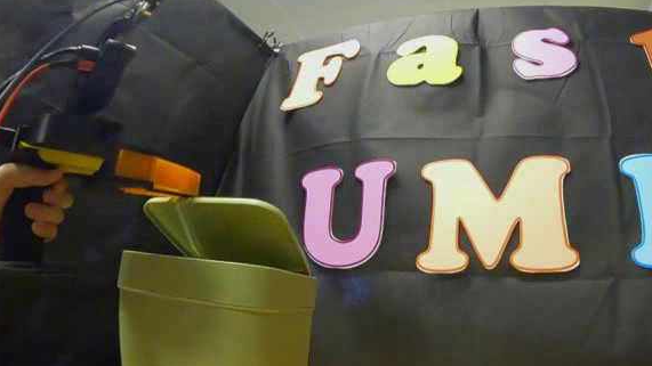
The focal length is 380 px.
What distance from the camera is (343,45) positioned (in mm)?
1401

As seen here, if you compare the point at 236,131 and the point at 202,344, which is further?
the point at 236,131

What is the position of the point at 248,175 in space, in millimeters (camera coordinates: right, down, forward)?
(-289, -40, 1327)

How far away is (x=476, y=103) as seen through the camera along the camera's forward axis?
93.2 centimetres

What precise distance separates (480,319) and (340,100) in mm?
905

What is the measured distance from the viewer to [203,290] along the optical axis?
12.77 inches

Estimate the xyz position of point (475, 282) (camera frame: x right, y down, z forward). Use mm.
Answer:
(329, 248, 728)

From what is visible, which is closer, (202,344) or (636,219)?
(202,344)

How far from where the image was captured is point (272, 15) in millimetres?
1813

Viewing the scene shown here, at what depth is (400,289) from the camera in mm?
829

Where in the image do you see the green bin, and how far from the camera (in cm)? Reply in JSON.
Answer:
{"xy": [212, 342], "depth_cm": 30.8}

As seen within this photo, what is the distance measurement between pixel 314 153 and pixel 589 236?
851 mm

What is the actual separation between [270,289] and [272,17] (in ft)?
6.22

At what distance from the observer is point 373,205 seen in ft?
3.16

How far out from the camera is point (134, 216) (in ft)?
3.11

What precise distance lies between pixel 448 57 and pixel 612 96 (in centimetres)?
53.2

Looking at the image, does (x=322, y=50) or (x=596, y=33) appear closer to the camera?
(x=596, y=33)

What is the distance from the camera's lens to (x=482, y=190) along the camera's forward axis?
809mm
